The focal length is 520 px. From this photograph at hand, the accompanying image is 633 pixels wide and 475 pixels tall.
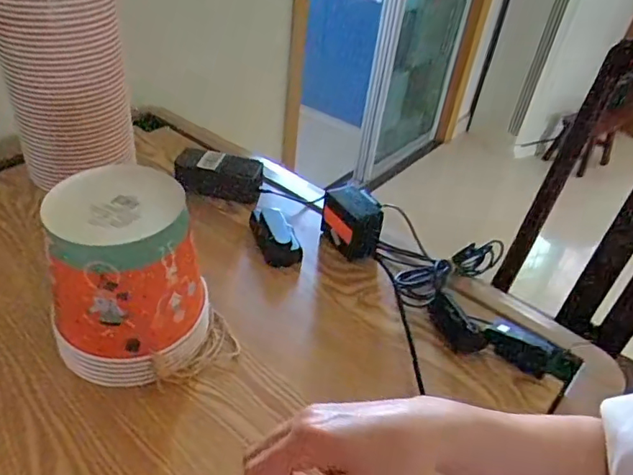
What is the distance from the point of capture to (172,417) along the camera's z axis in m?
0.496

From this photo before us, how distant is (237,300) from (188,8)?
606 millimetres

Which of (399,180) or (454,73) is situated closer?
(454,73)

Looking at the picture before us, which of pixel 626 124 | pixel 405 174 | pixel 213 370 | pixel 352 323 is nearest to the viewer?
pixel 213 370

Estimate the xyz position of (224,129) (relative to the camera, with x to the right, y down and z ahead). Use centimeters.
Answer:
(-31.8, -37.2, 179.0)

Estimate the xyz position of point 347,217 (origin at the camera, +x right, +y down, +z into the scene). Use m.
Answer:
(0.039, -0.026, 0.687)

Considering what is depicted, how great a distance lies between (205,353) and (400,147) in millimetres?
1946

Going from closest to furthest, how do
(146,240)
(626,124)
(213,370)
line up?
(146,240) → (213,370) → (626,124)

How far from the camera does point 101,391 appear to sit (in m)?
0.509

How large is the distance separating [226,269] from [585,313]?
0.795 metres

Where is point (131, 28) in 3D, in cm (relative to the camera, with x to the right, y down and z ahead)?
(-37.5, -42.4, 103.4)

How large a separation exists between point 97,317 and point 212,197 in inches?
12.89

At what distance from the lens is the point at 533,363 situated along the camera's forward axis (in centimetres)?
59.5

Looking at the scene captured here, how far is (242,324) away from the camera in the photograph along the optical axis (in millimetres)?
601

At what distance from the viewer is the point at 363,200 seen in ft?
2.226

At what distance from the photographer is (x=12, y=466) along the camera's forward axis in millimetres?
439

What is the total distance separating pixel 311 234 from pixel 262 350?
204mm

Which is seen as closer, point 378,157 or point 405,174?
point 378,157

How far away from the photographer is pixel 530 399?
1.875 ft

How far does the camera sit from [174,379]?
1.719 ft

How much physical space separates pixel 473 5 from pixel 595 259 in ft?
3.612

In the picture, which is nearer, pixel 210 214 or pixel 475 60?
pixel 210 214

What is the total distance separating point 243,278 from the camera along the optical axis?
0.657 metres
